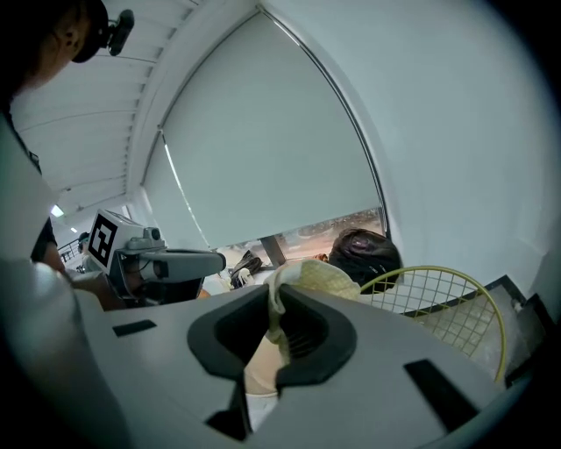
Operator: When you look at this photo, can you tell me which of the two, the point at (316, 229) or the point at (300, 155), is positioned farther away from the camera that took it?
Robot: the point at (316, 229)
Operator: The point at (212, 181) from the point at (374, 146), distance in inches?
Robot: 47.2 in
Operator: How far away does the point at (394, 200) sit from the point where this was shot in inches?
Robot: 19.0 in
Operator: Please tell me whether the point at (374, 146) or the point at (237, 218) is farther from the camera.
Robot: the point at (237, 218)
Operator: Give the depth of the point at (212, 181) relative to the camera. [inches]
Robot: 43.3 in
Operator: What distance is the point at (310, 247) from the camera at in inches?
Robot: 49.5 in
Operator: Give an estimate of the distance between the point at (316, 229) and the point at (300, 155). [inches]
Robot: 27.5 in
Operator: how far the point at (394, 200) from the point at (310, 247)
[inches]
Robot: 34.4 in
